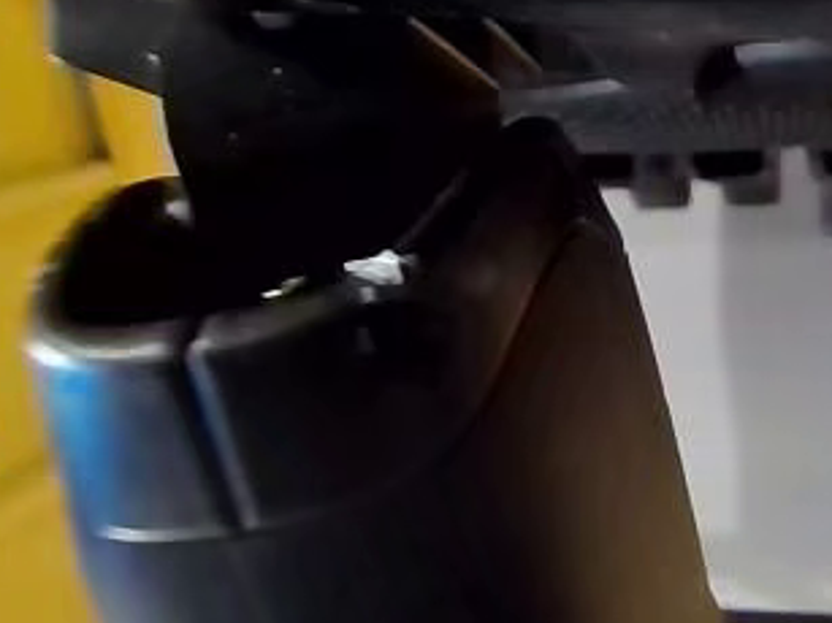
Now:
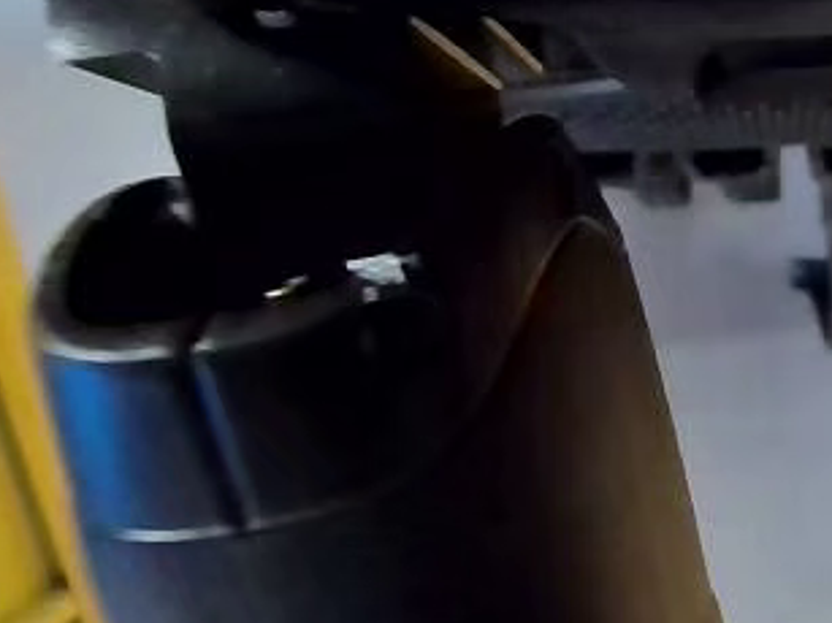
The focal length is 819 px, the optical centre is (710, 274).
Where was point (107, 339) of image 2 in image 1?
on the gripper
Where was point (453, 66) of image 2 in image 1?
on the gripper
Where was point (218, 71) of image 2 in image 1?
on the gripper
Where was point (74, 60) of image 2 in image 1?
on the gripper
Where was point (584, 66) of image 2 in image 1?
on the gripper
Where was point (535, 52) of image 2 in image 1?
on the gripper
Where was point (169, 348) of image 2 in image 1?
on the gripper
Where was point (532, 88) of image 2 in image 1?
on the gripper
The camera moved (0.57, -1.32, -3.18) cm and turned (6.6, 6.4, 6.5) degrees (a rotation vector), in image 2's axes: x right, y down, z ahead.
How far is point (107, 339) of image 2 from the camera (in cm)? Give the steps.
In image 1: it moves with the camera, so can't triangulate
Depth by eye ~ 5.3 cm
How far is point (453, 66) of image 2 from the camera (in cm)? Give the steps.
In image 1: it moves with the camera, so can't triangulate
Depth by eye ~ 6.8 cm
